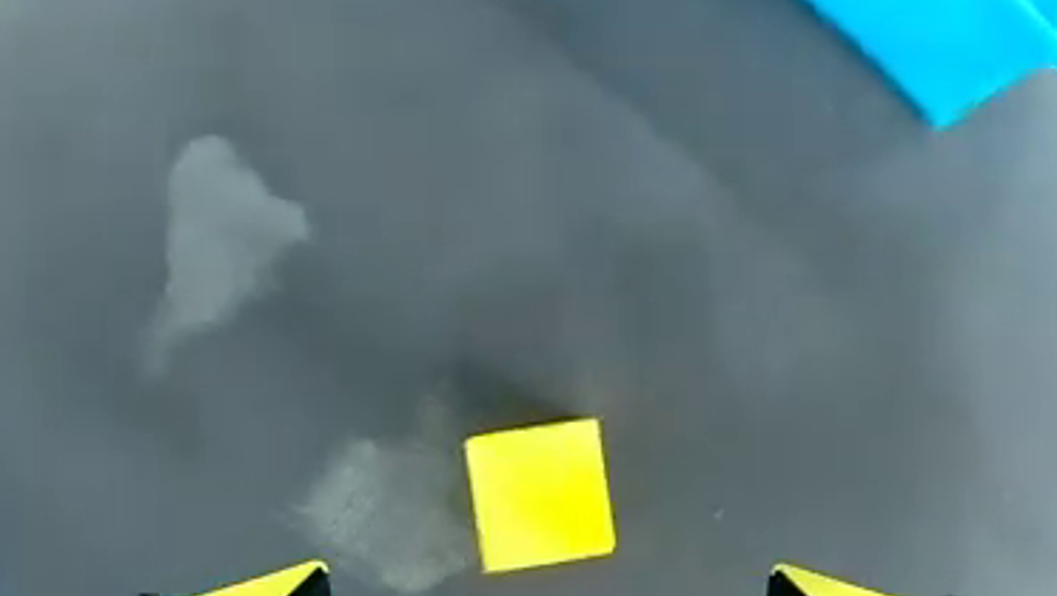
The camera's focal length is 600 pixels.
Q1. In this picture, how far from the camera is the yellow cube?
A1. About 130 millimeters

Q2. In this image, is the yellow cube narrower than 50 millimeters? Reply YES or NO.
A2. YES

